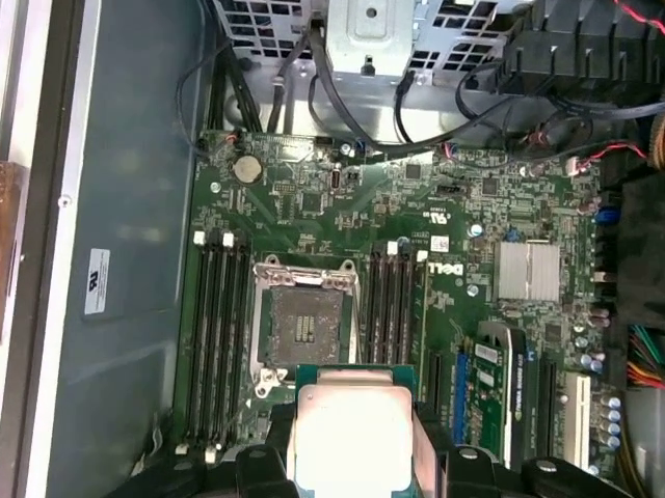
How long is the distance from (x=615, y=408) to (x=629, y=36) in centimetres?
24.5

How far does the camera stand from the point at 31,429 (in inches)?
5.81

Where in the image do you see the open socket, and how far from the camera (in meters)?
[302,327], 0.297 meters

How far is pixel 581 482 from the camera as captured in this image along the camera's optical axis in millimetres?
97

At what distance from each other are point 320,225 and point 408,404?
0.176m

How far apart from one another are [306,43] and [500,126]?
157 millimetres

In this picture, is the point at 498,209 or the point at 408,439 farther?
the point at 498,209

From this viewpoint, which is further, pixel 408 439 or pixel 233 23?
pixel 233 23

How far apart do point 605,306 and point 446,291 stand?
0.385 feet

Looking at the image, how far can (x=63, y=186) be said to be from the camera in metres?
0.153

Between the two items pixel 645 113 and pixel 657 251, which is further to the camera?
pixel 657 251

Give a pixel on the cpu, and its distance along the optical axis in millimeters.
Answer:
(353, 430), 147 millimeters

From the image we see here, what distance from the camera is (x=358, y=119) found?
32.4 cm

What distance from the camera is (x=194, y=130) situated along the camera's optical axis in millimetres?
302

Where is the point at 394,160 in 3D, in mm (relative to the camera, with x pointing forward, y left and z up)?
(309, -48, 70)

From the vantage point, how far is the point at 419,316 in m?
0.299

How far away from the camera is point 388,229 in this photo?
306 millimetres

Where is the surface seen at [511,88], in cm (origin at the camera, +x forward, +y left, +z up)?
(25.8, -11.4, 10.4)

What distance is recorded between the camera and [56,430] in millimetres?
154
